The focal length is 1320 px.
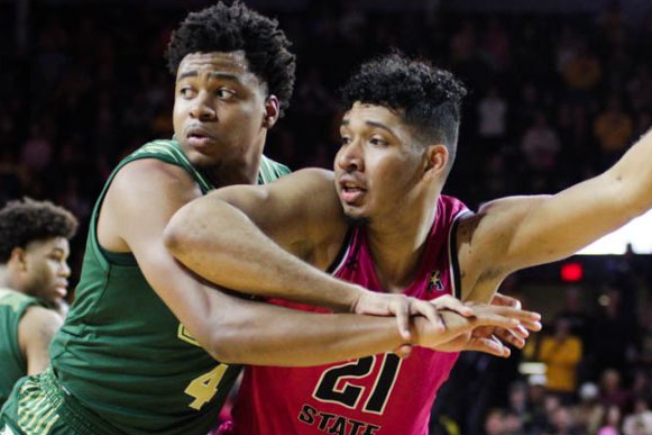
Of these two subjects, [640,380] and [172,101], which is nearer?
[640,380]

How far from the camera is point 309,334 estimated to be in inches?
139

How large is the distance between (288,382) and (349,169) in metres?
0.71

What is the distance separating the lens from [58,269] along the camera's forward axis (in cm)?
611

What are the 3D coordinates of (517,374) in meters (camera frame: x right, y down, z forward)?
(2.08, 1.70, 14.23)

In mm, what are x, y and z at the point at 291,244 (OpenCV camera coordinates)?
(-106, 82, 4028)

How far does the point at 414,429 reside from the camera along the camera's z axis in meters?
4.38

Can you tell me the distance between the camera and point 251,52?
4500mm

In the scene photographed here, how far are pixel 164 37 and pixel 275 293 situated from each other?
50.9ft

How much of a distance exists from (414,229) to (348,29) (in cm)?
1484

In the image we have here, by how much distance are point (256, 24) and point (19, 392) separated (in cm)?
150

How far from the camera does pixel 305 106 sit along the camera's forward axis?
17.0 m

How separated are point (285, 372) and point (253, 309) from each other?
64cm

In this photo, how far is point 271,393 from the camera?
4.29 metres

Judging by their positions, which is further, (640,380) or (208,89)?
(640,380)

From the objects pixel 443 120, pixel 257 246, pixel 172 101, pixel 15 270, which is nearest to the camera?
pixel 257 246

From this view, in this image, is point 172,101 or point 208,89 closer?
point 208,89

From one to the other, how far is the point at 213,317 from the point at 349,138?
871 millimetres

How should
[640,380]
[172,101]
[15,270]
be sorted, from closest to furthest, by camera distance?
[15,270], [640,380], [172,101]

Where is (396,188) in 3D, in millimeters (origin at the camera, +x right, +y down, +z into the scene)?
(224, -93, 4184)

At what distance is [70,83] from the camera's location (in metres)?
17.9

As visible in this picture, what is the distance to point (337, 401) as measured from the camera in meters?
4.19

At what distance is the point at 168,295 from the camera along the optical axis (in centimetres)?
382
